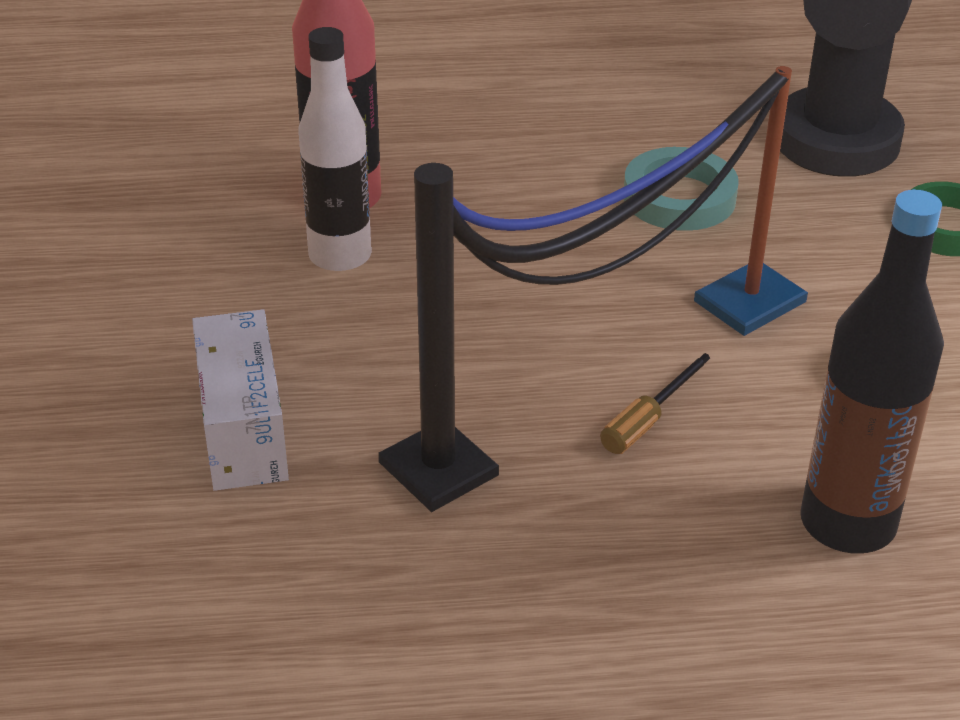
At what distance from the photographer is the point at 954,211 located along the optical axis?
1578mm

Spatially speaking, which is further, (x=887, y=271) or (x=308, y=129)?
(x=308, y=129)

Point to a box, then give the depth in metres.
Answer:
[240,400], 1.250 metres

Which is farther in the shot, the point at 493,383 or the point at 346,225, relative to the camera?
the point at 346,225

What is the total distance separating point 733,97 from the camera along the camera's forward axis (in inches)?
68.52

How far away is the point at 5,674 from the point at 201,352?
0.30m

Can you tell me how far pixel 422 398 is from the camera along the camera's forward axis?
4.052 ft

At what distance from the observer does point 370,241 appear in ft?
4.96

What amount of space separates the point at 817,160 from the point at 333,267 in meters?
0.51

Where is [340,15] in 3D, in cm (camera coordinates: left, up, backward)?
(12.6, 31.1, -144.1)

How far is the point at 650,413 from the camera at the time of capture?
4.325 feet

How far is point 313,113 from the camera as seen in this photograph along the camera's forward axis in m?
1.40

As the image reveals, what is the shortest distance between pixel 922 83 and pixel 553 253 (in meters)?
0.72

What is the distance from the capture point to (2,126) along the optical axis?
1689 millimetres

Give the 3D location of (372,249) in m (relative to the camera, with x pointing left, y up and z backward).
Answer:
(0.103, 0.106, -1.525)

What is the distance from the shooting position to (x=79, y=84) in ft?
5.76

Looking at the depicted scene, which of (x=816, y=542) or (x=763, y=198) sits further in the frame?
(x=763, y=198)

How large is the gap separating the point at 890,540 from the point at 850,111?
0.54 m
